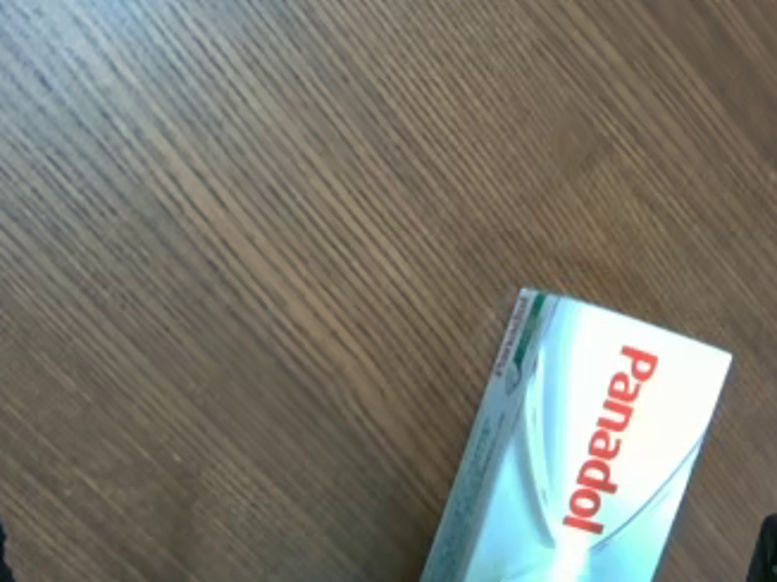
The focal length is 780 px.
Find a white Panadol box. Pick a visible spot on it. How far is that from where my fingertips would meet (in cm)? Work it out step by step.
Where the fingertips would meet: at (376, 555), depth ≈ 9.5 cm
White Panadol box: at (601, 397), depth ≈ 19.0 cm
Ahead = object depth − fingertip depth = 19.0 − 9.5 = 9.5 cm
Right of the fingertips ≈ 5.4 cm
Down from the fingertips ≈ -0.5 cm
Distance = √(ahead² + right² + down²) = √(9.5² + 5.4² + (-0.5)²) = 10.9 cm
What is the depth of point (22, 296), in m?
0.186
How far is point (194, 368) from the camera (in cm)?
19.5
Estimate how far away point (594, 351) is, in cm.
18.9
